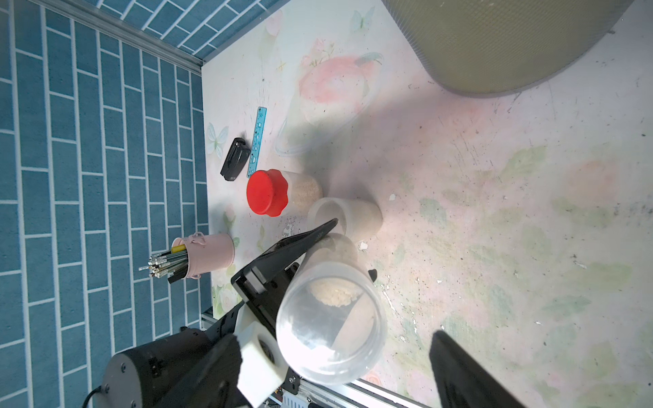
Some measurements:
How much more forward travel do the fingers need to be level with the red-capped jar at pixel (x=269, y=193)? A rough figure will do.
~26 centimeters

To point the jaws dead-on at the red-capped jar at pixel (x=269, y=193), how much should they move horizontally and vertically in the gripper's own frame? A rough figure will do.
left by 9 centimeters, then down by 4 centimeters

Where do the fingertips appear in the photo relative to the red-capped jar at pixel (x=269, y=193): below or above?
below

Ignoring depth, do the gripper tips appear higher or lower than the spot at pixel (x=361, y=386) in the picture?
higher

